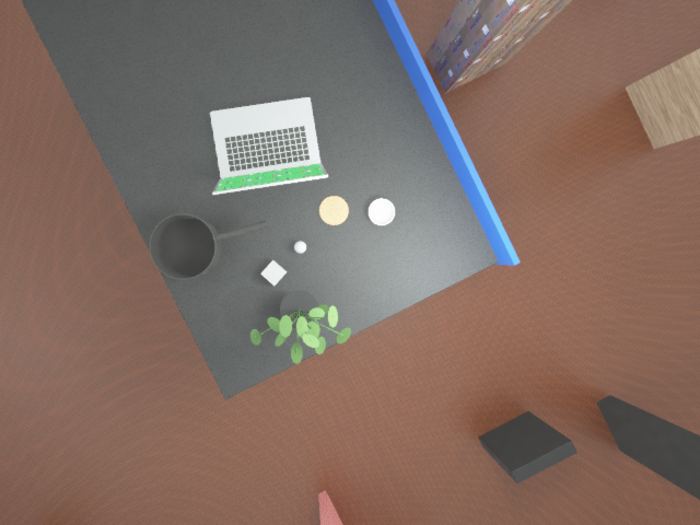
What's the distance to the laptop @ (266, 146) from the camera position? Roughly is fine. 5 feet
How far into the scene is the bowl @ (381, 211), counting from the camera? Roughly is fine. 5 feet
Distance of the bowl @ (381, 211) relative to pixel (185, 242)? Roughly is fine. 2 feet
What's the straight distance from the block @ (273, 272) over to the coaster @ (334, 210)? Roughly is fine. 1 foot
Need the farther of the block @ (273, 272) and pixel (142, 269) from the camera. Pixel (142, 269)
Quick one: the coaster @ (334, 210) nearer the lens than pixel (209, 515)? Yes
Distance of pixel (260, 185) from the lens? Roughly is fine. 4 feet
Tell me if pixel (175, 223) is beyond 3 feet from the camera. Yes
